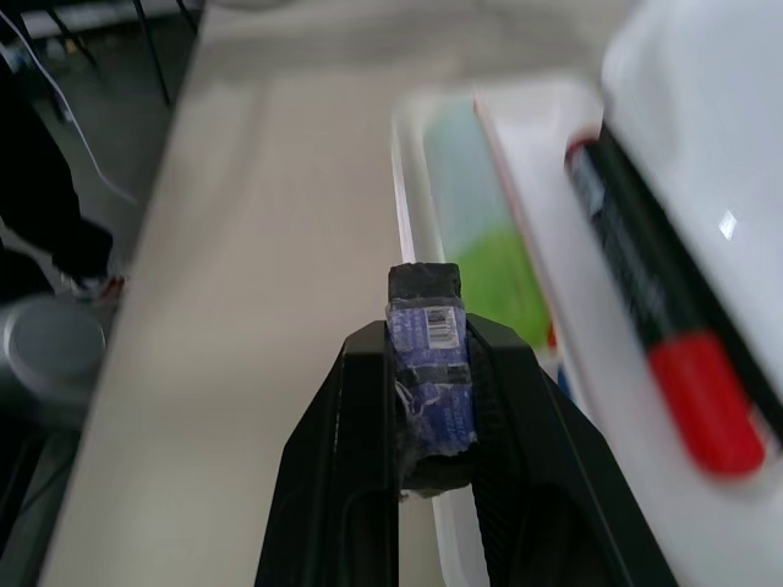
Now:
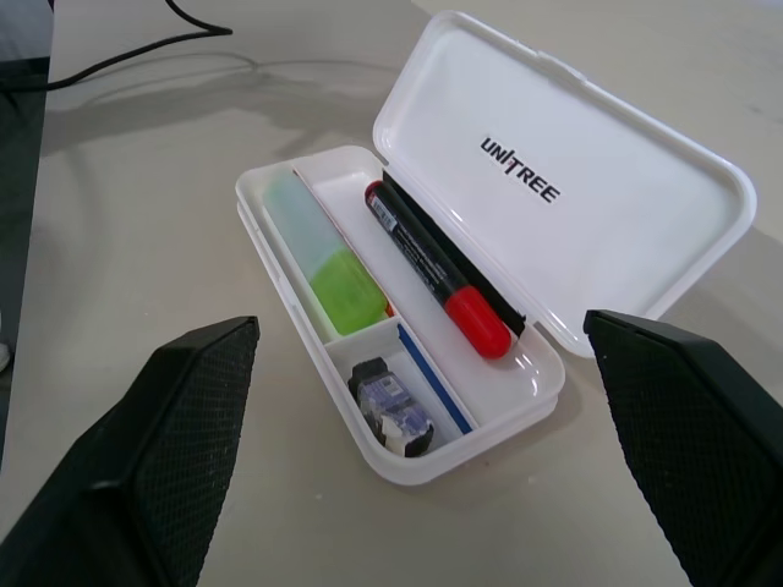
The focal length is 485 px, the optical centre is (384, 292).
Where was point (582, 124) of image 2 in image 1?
out of view
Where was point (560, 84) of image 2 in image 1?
out of view
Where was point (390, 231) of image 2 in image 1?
[590, 216]
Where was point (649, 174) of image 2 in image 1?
out of view
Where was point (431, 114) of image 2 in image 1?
[695, 41]
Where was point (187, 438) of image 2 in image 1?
on the gripper
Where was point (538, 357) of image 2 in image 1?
out of view
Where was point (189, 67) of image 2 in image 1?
out of view
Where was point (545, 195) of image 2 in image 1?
out of view
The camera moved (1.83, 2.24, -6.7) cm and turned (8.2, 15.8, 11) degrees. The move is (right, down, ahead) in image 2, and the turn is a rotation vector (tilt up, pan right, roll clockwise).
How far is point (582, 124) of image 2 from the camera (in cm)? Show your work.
In image 1: out of view, so can't triangulate
Estimated depth ~ 21.2 cm
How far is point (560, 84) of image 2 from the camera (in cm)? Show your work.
In image 1: out of view, so can't triangulate
Estimated depth ~ 22.2 cm
